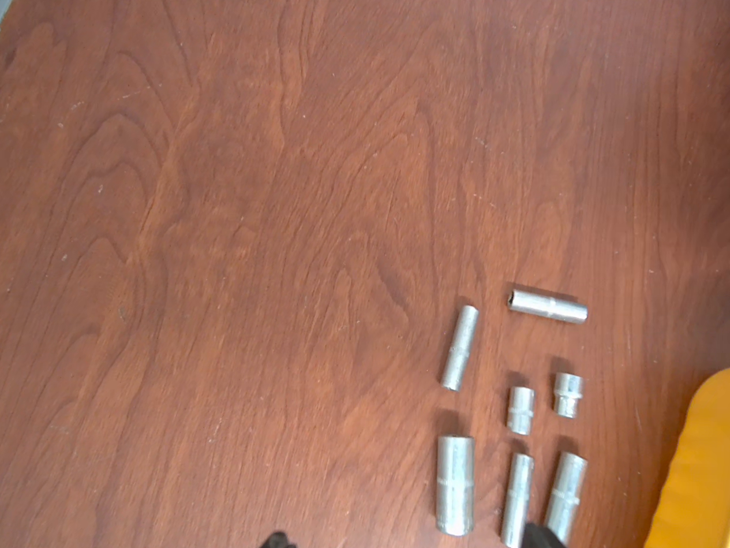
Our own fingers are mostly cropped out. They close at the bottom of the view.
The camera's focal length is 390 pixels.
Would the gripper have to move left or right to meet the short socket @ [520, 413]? Going by the photo, right.
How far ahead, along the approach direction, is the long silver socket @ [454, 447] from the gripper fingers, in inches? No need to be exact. I'd say 4 inches.
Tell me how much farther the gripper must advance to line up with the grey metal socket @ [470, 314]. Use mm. 145 millimeters ahead.
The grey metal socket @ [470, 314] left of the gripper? no
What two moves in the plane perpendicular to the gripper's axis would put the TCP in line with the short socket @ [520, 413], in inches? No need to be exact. It's 2 inches right and 2 inches down in the gripper's frame.
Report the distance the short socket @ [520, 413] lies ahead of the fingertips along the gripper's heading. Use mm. 112 millimeters.
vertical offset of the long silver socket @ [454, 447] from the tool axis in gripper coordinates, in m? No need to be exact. Move the gripper 0.07 meters down.
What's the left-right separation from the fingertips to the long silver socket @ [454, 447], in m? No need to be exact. I'd say 0.02 meters right.
